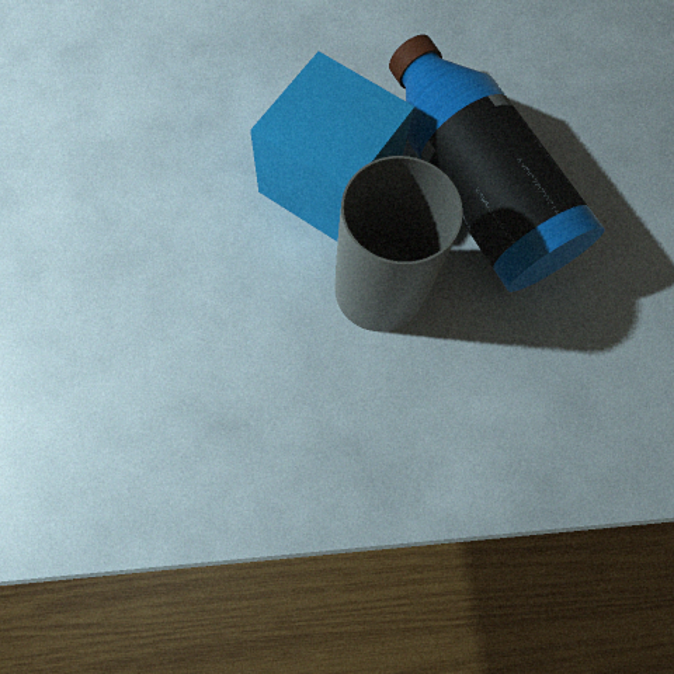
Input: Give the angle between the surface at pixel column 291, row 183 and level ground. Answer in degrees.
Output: 90
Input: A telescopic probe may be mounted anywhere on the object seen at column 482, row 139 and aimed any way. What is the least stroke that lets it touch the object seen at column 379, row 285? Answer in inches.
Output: 1
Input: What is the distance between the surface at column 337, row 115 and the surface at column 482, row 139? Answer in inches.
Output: 3
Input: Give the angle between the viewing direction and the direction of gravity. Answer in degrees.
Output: 18
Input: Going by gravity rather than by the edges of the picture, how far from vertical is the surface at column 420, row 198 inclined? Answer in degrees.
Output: 0
